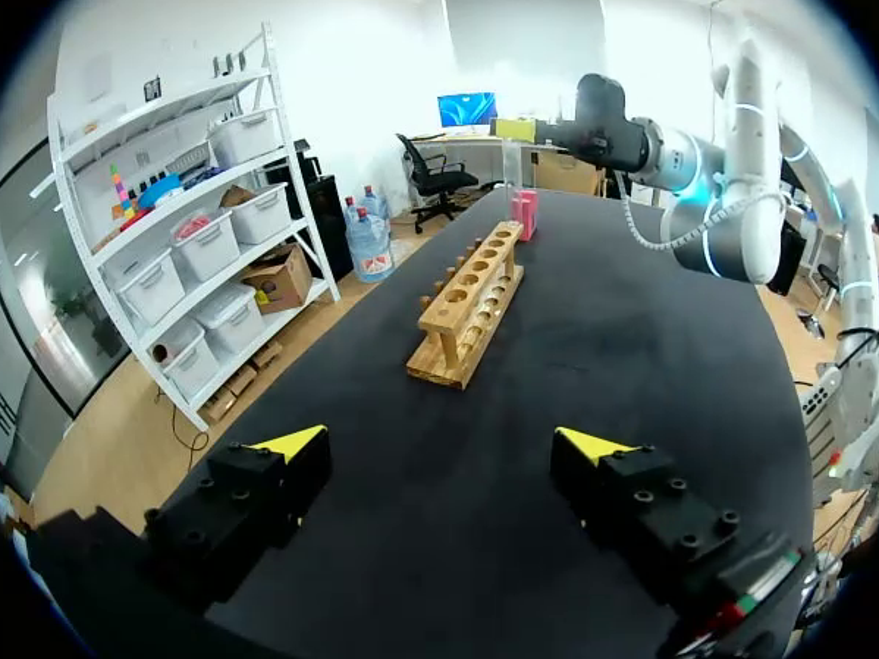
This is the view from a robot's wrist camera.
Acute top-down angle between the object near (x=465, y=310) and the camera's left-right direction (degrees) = 63
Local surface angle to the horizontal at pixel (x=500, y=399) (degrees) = 0
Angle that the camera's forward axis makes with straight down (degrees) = 50
